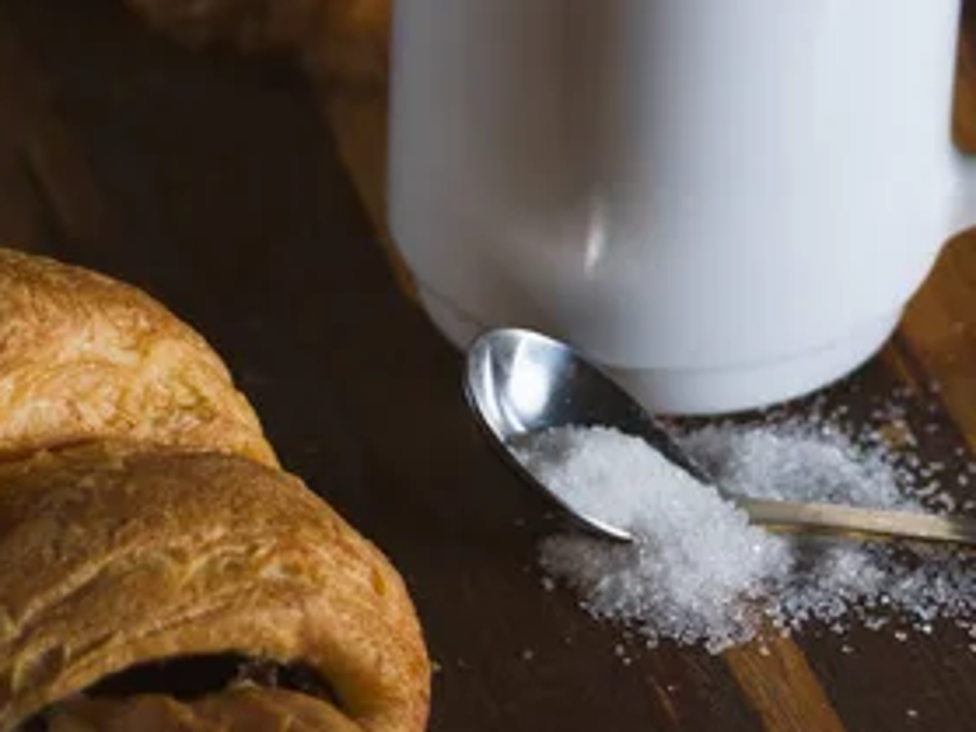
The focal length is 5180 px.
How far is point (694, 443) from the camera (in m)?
0.737
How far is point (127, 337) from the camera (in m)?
0.692
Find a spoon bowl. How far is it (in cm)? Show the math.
Pixel: (554, 401)
Edge pixels: (470, 348), (701, 481)
Size in pixels = √((701 − 470)² + (481 − 348)²) = 267 px
Real size ≈ 3.8 cm
Depth = focal length × real size ÷ size in pixels = 5180 × 3.8 ÷ 267 = 73.7 cm
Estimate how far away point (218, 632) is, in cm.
65.5
